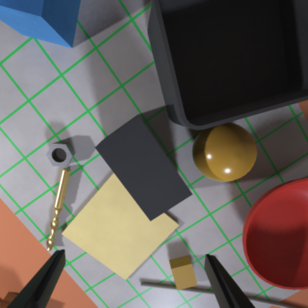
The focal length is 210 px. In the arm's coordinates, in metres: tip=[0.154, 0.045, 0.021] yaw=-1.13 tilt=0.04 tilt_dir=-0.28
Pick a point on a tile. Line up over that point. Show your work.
Tile: pixel (118, 229)
Going straight down, the gripper lands at: (134, 197)
Offset right in the image ≈ -0.019 m
Offset up in the image ≈ -0.068 m
Image right, in the arm's axes = (cos(yaw), sin(yaw)) = (cos(-1.13), sin(-1.13)) = (0.427, -0.904)
Image up, in the arm's axes = (-sin(yaw), cos(yaw)) = (0.904, 0.427)
Move = offset right · image right + offset up · image up = -0.019 · (0.427, -0.904) + (-0.068) · (0.904, 0.427) = (-0.070, -0.012) m
Goal = tip + move = (0.154, 0.045) + (-0.070, -0.012) = (0.084, 0.033) m
Length of the move = √((-0.070)² + (-0.012)²) = 0.071 m
Already lined up (within 0.02 m)? 0.071 ≥ 0.02, so no
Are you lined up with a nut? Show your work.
Nut: pixel (54, 155)
Going straight down, the gripper lands at: (134, 197)
Offset right in the image ≈ -0.093 m
Offset up in the image ≈ 0.026 m
Image right, in the arm's axes = (cos(yaw), sin(yaw)) = (cos(-1.13), sin(-1.13)) = (0.427, -0.904)
Image up, in the arm's axes = (-sin(yaw), cos(yaw)) = (0.904, 0.427)
Move = offset right · image right + offset up · image up = -0.093 · (0.427, -0.904) + 0.026 · (0.904, 0.427) = (-0.016, 0.095) m
Goal = tip + move = (0.154, 0.045) + (-0.016, 0.095) = (0.138, 0.140) m
Length of the move = √((-0.016)² + 0.095²) = 0.096 m
Lined up (within 0.02 m)? 0.096 ≥ 0.02, so no
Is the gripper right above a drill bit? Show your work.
Drill bit: pixel (58, 205)
Going straight down, the gripper lands at: (134, 197)
Offset right in the image ≈ -0.089 m
Offset up in the image ≈ -0.034 m
Image right, in the arm's axes = (cos(yaw), sin(yaw)) = (cos(-1.13), sin(-1.13)) = (0.427, -0.904)
Image up, in the arm's axes = (-sin(yaw), cos(yaw)) = (0.904, 0.427)
Move = offset right · image right + offset up · image up = -0.089 · (0.427, -0.904) + (-0.034) · (0.904, 0.427) = (-0.069, 0.066) m
Goal = tip + move = (0.154, 0.045) + (-0.069, 0.066) = (0.085, 0.111) m
Length of the move = √((-0.069)² + 0.066²) = 0.095 m
Lined up (within 0.02 m)? 0.095 ≥ 0.02, so no
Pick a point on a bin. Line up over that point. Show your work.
Bin: pixel (242, 56)
Going straight down, the gripper lands at: (134, 197)
Offset right in the image ≈ 0.114 m
Offset up in the image ≈ 0.138 m
Image right, in the arm's axes = (cos(yaw), sin(yaw)) = (cos(-1.13), sin(-1.13)) = (0.427, -0.904)
Image up, in the arm's axes = (-sin(yaw), cos(yaw)) = (0.904, 0.427)
Move = offset right · image right + offset up · image up = 0.114 · (0.427, -0.904) + 0.138 · (0.904, 0.427) = (0.173, -0.044) m
Goal = tip + move = (0.154, 0.045) + (0.173, -0.044) = (0.327, 0.001) m
Length of the move = √(0.173² + (-0.044)²) = 0.179 m
Already lined up (within 0.02 m)? 0.179 ≥ 0.02, so no
